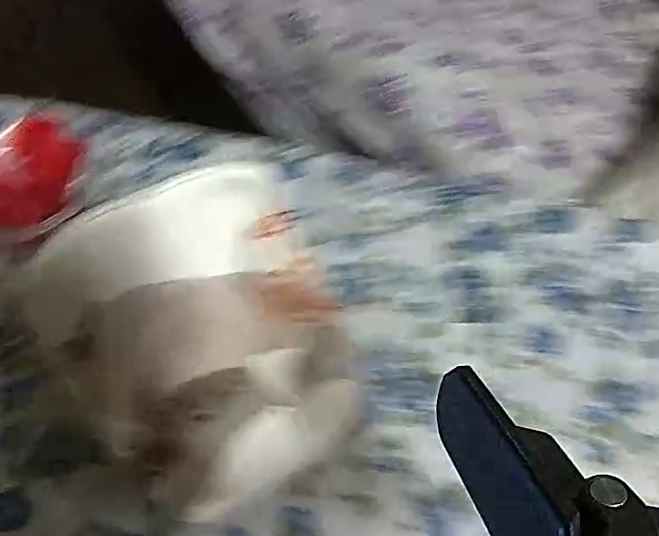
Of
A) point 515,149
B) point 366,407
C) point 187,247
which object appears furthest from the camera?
point 515,149

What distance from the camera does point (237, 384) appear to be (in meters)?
0.14

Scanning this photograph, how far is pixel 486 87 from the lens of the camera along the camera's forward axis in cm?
54.9

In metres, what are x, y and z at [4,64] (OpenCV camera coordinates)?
(-0.720, -0.457, 1.055)

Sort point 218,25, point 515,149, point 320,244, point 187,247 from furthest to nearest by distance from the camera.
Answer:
point 218,25
point 515,149
point 320,244
point 187,247

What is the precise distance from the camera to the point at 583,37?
0.78 m

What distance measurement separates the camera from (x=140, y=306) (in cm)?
14.4

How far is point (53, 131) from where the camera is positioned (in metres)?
0.19

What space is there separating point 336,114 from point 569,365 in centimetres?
43.0

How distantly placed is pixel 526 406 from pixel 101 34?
1.27 m

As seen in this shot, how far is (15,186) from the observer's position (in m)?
0.17

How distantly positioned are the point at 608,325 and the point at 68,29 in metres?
1.32

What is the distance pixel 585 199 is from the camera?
18.93 inches

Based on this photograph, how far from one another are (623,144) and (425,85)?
0.845 feet

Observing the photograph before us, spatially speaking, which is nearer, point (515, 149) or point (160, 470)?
point (160, 470)

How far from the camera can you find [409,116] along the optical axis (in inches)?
20.42

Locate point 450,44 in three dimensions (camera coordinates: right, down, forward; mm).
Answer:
(148, -252, 609)

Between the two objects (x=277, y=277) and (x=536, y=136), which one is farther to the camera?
(x=536, y=136)

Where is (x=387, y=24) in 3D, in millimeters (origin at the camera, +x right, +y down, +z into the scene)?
(75, -277, 608)

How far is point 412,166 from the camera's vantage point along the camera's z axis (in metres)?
0.52

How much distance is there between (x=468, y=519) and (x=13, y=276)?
7.00 inches

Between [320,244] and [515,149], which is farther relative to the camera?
[515,149]

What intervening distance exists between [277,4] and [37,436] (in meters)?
0.61
